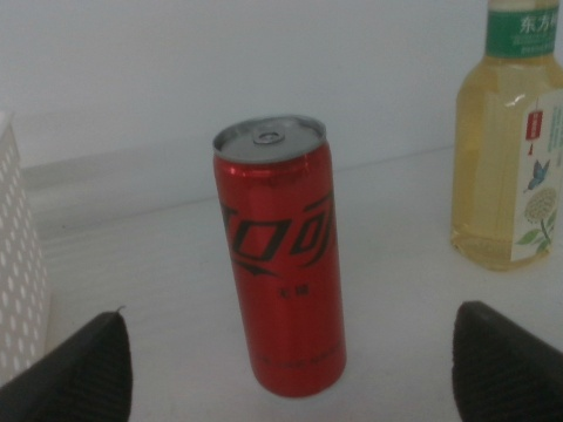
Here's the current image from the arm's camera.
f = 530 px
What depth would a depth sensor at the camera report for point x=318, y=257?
The depth of point x=318, y=257 is 247 millimeters.
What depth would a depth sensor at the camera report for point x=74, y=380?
The depth of point x=74, y=380 is 91 millimeters.
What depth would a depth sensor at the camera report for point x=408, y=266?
The depth of point x=408, y=266 is 401 millimeters.
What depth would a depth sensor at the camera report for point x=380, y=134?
The depth of point x=380, y=134 is 562 millimeters.
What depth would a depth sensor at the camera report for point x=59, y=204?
The depth of point x=59, y=204 is 503 millimeters.
